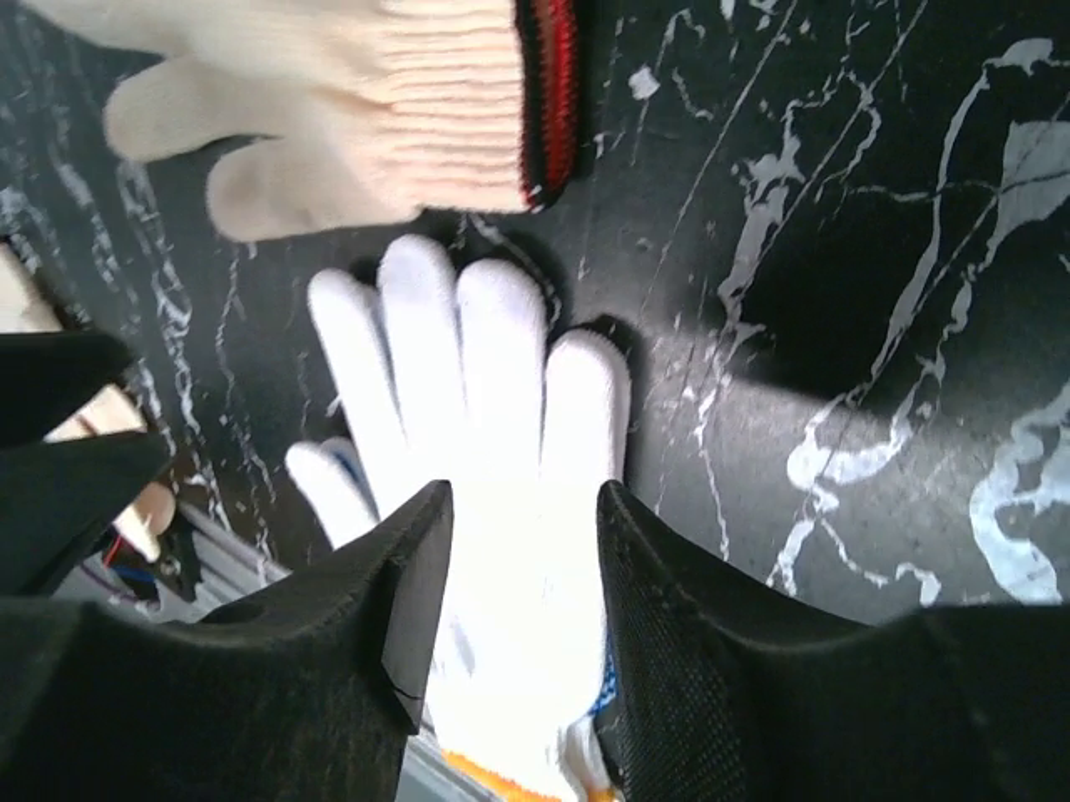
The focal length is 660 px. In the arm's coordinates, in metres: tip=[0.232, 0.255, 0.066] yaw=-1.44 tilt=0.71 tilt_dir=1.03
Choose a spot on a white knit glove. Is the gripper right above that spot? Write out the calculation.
White knit glove: at (462, 400)
Going straight down, the gripper lands at: (609, 427)
Gap right in the picture ≈ -0.052 m
Gap up in the picture ≈ -0.005 m (measured in the arm's xy plane; from this camera angle, the point appears above the landing spot)
Picture right, in the arm's axes = (cos(yaw), sin(yaw)) = (cos(-1.44), sin(-1.44)) = (0.130, -0.991)
Picture up, in the arm's axes = (-sin(yaw), cos(yaw)) = (0.991, 0.130)
Move = gap right × picture right + gap up × picture up = -0.052 × (0.130, -0.991) + (-0.005) × (0.991, 0.130) = (-0.012, 0.051) m
Goal = tip + move = (0.232, 0.255) + (-0.012, 0.051) = (0.220, 0.306) m
Length of the move = √((-0.012)² + 0.051²) = 0.052 m
Lined up (within 0.02 m)? 0.052 ≥ 0.02, so no
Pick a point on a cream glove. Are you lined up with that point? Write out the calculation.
Cream glove: at (398, 107)
Going straight down, the gripper lands at: (609, 427)
Gap right in the picture ≈ -0.066 m
Gap up in the picture ≈ 0.079 m
Picture right, in the arm's axes = (cos(yaw), sin(yaw)) = (cos(-1.44), sin(-1.44)) = (0.130, -0.991)
Picture up, in the arm's axes = (-sin(yaw), cos(yaw)) = (0.991, 0.130)
Move = gap right × picture right + gap up × picture up = -0.066 × (0.130, -0.991) + 0.079 × (0.991, 0.130) = (0.070, 0.076) m
Goal = tip + move = (0.232, 0.255) + (0.070, 0.076) = (0.302, 0.331) m
Length of the move = √(0.070² + 0.076²) = 0.103 m
Lined up (within 0.02 m)? 0.103 ≥ 0.02, so no
